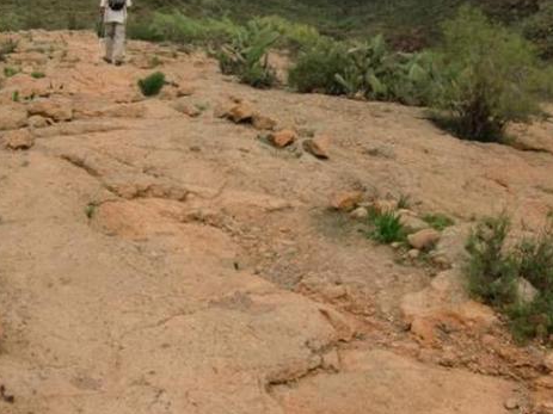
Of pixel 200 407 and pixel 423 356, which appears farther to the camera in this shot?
pixel 423 356

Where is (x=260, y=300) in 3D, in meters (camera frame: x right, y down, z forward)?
(-0.10, 0.57, 4.78)

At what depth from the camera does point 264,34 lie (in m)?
11.6

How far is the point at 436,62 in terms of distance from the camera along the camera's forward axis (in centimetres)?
1113

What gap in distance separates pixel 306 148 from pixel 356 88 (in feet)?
11.7

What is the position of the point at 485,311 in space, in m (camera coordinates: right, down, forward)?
(1.27, 0.63, 4.82)

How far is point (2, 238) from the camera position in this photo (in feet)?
16.2

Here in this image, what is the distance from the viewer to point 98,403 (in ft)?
11.9

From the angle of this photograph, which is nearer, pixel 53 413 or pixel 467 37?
pixel 53 413

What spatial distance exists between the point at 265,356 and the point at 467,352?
1192mm

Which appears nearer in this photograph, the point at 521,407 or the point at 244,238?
the point at 521,407

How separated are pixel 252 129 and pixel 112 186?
2201 mm

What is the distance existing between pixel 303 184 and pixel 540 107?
244 inches

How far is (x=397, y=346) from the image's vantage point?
14.8 feet

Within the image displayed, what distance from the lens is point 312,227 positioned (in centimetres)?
590

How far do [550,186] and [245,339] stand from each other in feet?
16.1

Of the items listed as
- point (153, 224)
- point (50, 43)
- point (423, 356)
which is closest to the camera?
point (423, 356)

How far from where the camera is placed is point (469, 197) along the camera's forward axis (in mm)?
7288

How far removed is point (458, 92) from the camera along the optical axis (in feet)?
31.4

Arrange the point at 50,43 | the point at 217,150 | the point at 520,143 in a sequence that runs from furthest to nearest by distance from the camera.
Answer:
the point at 50,43, the point at 520,143, the point at 217,150

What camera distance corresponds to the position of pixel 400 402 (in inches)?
155

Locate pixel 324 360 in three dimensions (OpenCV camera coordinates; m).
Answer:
(0.25, 0.83, 4.23)

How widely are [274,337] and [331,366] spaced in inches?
14.2
